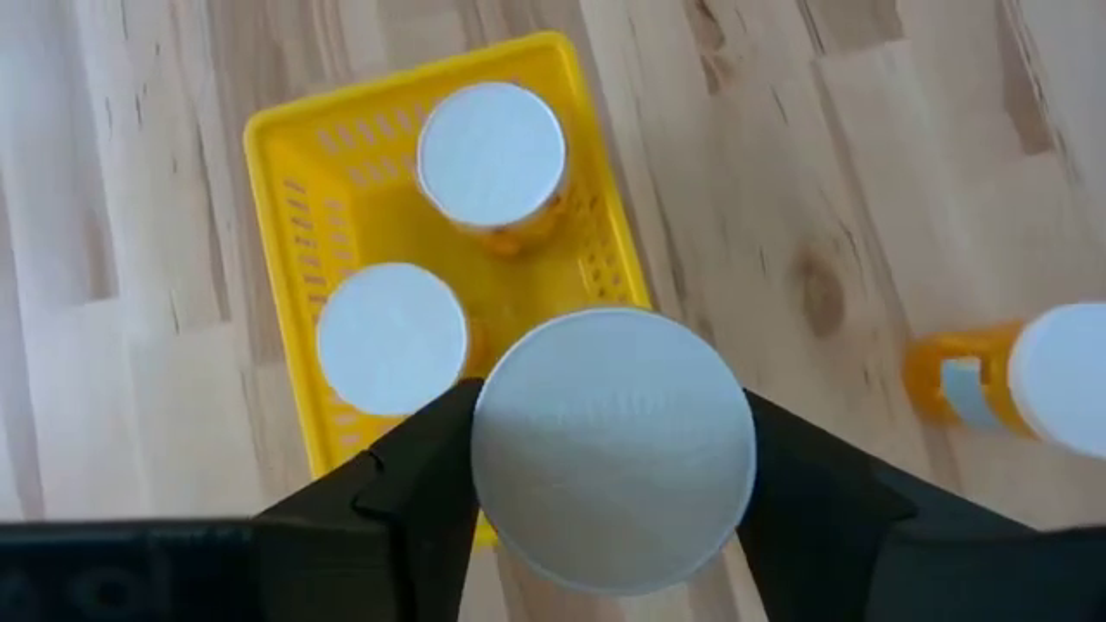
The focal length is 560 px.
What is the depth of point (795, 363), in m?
0.226
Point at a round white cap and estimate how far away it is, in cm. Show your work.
Pixel: (616, 439)
Edges: (472, 450), (754, 450)
Apparent size = 754 - 472 = 282 px
Real size ~ 4.3 cm
Depth = focal length * real size / apparent size = 560 * 4.3 / 282 = 8.5 cm
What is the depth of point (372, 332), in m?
0.163
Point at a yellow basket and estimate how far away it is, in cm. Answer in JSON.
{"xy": [348, 216], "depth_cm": 23.1}
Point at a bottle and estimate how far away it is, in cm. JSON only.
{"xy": [1011, 377], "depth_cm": 16.4}
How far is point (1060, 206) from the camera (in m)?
0.228
